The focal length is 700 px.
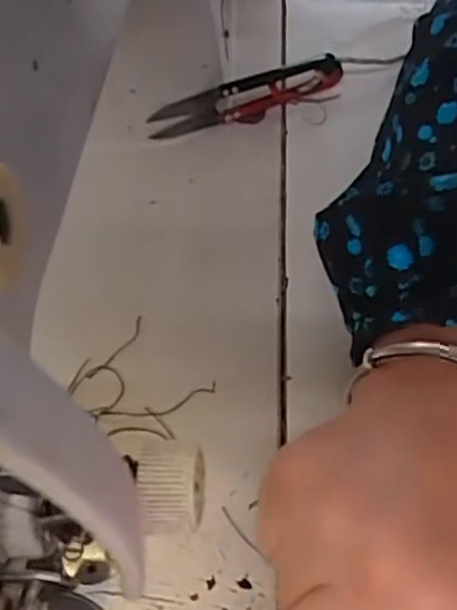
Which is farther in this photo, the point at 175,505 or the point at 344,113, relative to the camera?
the point at 344,113

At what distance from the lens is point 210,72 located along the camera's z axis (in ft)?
1.16

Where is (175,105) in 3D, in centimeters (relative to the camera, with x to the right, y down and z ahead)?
(-2.6, -10.0, 35.7)

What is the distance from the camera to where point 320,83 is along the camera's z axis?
0.38m

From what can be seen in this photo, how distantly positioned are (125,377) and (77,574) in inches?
3.28

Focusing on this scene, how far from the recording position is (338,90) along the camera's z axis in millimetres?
385

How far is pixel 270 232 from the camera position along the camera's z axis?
1.125ft

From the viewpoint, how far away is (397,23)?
1.373 feet

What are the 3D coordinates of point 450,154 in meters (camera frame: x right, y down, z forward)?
(0.087, -0.058, 0.274)

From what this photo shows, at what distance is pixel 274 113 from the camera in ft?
1.26

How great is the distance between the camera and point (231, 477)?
276mm

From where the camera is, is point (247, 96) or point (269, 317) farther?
point (247, 96)

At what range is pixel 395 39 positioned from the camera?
0.42 meters

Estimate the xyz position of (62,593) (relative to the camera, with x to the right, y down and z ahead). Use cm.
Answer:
(-6.2, 10.6, 25.6)

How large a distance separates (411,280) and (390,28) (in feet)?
0.75

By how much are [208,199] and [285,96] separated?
7.4 cm

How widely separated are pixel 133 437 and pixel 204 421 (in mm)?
30

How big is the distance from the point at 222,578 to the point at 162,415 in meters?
0.07

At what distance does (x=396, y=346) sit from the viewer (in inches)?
9.38

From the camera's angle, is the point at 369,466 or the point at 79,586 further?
the point at 79,586

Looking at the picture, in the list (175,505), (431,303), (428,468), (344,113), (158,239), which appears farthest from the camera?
(344,113)

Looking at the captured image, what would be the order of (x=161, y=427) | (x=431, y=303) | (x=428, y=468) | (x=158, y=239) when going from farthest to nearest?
1. (x=158, y=239)
2. (x=161, y=427)
3. (x=431, y=303)
4. (x=428, y=468)
